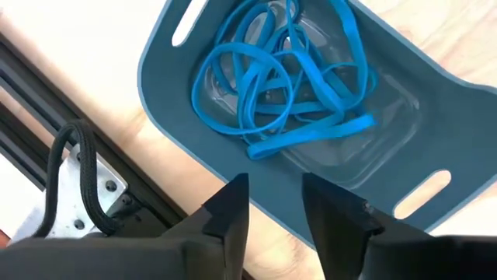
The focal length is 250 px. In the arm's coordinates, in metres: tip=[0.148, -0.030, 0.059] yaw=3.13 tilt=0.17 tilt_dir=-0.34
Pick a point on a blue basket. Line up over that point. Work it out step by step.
Blue basket: pixel (234, 156)
Spot straight below the gripper: (280, 152)
Offset right in the picture ≈ -0.026 m
Offset up in the picture ≈ 0.000 m
Picture right, in the arm's axes = (cos(yaw), sin(yaw)) = (cos(3.13), sin(3.13)) = (-1.000, 0.012)
Picture up, in the arm's axes = (-sin(yaw), cos(yaw)) = (-0.012, -1.000)
Move = offset right × picture right + offset up × picture up = -0.026 × (-1.000, 0.012) + 0.000 × (-0.012, -1.000) = (0.026, 0.000) m
Target = tip + move = (0.148, -0.030) + (0.026, 0.000) = (0.174, -0.030) m
Length of the move = √(0.026² + 0.000²) = 0.026 m
Already lined up (within 0.02 m)? 0.026 ≥ 0.02, so no
